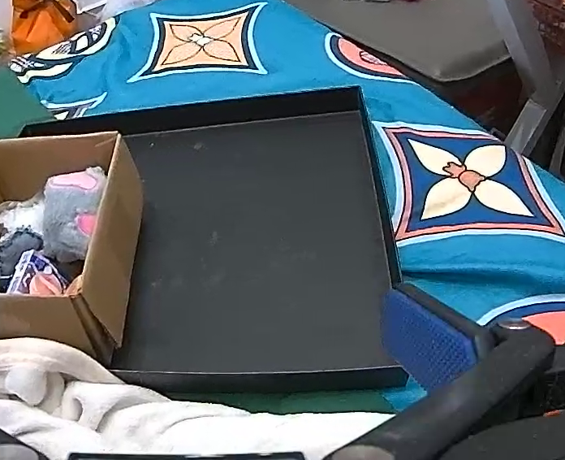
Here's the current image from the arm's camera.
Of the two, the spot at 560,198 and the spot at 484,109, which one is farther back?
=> the spot at 484,109
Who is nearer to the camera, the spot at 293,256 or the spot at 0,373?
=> the spot at 0,373
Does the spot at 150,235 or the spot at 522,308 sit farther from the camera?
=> the spot at 150,235
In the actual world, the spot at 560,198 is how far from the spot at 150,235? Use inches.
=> 16.5 inches
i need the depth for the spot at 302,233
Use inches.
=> 22.8 inches
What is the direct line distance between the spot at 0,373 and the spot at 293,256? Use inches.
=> 11.0 inches
